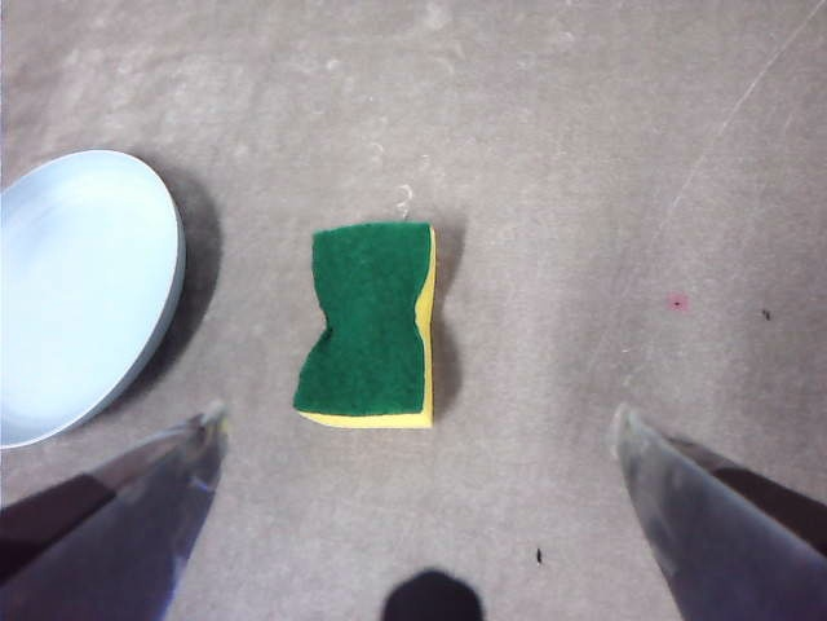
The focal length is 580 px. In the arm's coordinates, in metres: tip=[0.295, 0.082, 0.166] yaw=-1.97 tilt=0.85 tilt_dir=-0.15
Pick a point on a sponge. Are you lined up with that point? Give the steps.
Sponge: at (414, 419)
Where the gripper would land if lowered vertically: (509, 504)
Gap right in the image ≈ -0.040 m
Gap up in the image ≈ 0.035 m
Image right, in the arm's axes = (cos(yaw), sin(yaw)) = (cos(-1.97), sin(-1.97)) = (-0.389, -0.921)
Image up, in the arm's axes = (-sin(yaw), cos(yaw)) = (0.921, -0.389)
Move = gap right · image right + gap up · image up = -0.040 · (-0.389, -0.921) + 0.035 · (0.921, -0.389) = (0.048, 0.023) m
Target = tip + move = (0.295, 0.082) + (0.048, 0.023) = (0.343, 0.105) m
Length of the move = √(0.048² + 0.023²) = 0.053 m
Lined up (within 0.02 m)? 0.053 ≥ 0.02, so no
